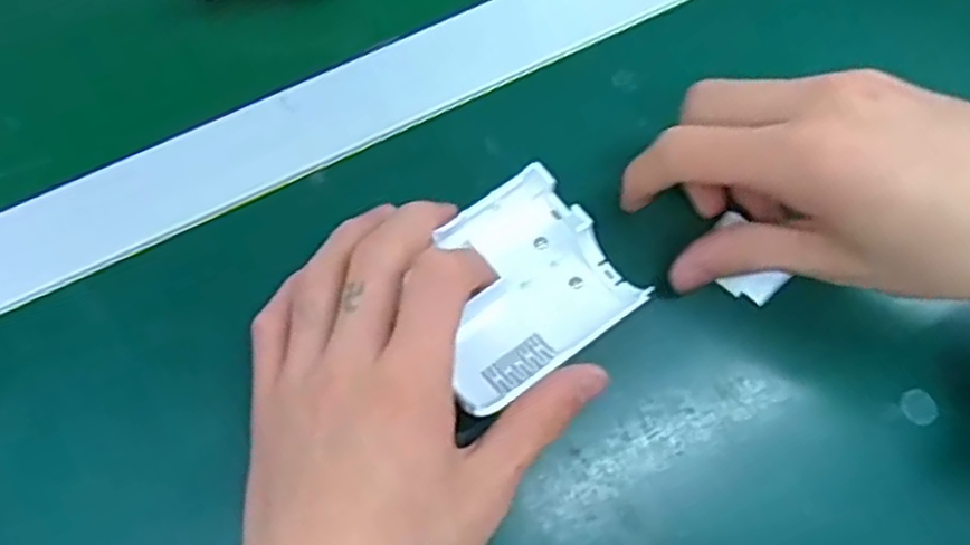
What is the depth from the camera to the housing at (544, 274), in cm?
30.1
